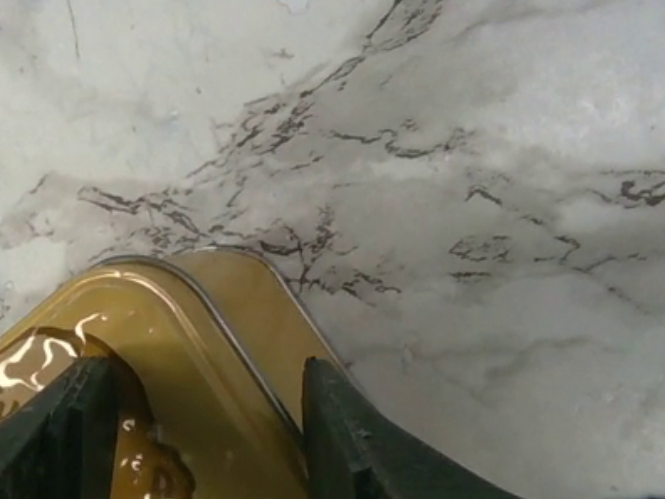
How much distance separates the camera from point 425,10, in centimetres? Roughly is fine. 18
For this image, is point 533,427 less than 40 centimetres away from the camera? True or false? True
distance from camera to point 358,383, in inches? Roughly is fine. 8
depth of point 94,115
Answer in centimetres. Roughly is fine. 21
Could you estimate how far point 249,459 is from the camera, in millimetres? 135
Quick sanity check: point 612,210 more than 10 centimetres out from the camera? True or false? True
